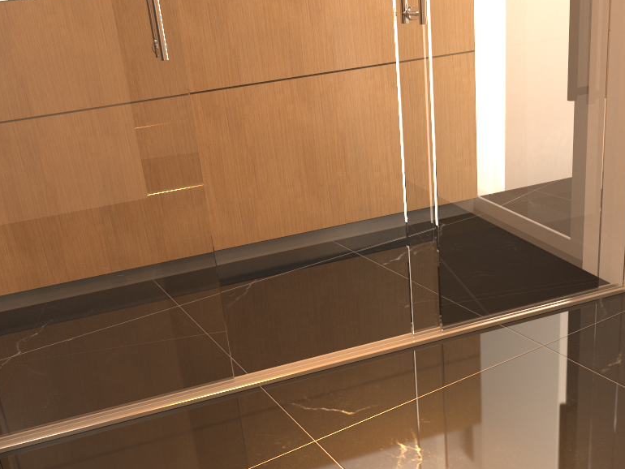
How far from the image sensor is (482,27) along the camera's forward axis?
256cm

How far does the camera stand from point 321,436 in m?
2.35

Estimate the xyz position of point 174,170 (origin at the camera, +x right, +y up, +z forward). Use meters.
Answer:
(-0.46, 0.21, 2.38)

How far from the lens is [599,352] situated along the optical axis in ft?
8.78

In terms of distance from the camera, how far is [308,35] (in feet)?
11.9

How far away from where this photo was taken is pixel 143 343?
2.52 meters

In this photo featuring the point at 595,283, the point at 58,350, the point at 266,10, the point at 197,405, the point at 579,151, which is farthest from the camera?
the point at 266,10

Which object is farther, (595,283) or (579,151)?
(595,283)

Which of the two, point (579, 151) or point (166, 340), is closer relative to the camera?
point (166, 340)

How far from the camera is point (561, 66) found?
2703 millimetres

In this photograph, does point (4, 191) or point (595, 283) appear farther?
point (595, 283)

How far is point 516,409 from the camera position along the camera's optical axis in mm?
2391

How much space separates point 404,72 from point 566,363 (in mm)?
1200

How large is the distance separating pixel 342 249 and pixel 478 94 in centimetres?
149

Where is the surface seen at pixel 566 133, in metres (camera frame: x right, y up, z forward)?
(0.98, 0.39, 2.80)

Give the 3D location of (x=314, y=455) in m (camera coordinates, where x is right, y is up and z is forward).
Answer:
(0.01, -0.70, 2.26)

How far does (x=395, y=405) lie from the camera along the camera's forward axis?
8.13 ft

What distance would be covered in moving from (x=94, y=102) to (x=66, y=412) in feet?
3.58

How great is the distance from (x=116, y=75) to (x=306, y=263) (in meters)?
1.78

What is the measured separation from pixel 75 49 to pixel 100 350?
1.01 meters

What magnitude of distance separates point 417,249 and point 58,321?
4.37ft

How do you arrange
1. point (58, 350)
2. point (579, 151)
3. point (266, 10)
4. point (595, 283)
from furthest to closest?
point (266, 10), point (595, 283), point (579, 151), point (58, 350)

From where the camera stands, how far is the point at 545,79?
2.70 metres
